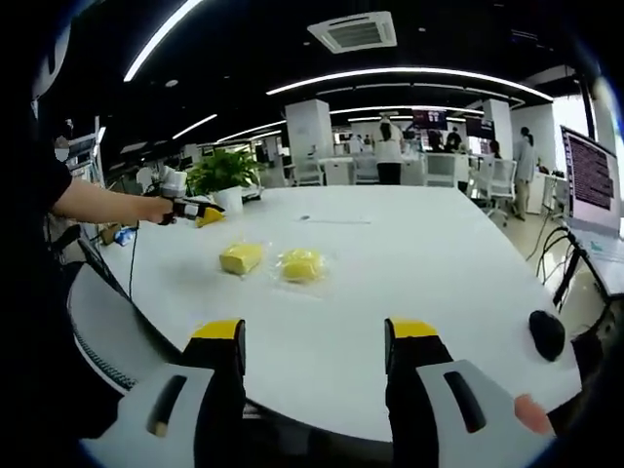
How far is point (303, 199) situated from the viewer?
1.03 m

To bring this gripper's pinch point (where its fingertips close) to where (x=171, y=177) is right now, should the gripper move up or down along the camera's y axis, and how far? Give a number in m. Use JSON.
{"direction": "up", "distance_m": 0.179}

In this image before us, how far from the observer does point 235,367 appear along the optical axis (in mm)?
67

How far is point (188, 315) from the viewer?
12.68 inches

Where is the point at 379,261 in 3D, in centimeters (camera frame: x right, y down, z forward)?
(14.4, 6.8, 43.0)

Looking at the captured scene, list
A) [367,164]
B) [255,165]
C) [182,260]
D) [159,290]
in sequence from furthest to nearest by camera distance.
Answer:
[367,164] > [255,165] > [182,260] > [159,290]

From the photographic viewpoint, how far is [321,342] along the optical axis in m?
0.26

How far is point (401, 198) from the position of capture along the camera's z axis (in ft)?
2.83

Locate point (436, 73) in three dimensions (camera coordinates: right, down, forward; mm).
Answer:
(2831, -3633, 3068)

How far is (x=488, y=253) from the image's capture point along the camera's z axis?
36.5 cm

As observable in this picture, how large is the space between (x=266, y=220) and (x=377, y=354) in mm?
659

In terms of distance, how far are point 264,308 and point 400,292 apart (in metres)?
0.24

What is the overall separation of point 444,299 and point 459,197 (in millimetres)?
748

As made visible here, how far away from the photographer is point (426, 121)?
2.60 metres

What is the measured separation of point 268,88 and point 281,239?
453.3cm

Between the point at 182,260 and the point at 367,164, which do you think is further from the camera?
the point at 367,164

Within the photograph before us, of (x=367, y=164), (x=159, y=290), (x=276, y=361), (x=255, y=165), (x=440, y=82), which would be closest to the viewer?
(x=276, y=361)

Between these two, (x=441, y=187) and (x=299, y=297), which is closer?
(x=299, y=297)

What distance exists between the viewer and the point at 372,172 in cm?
321.1

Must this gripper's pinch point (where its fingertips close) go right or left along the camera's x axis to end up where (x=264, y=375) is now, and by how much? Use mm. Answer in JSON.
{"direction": "left", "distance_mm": 74}

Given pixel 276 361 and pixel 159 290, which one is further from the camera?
pixel 159 290

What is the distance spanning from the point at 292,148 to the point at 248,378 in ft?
19.45

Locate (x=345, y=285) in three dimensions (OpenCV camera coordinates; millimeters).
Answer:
(60, 102, 375)

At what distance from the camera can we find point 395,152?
2469 millimetres

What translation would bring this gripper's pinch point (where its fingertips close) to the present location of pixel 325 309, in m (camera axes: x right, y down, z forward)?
(0.007, 0.075, 0.195)

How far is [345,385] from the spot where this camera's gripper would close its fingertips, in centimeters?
14.4

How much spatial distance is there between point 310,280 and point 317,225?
0.30m
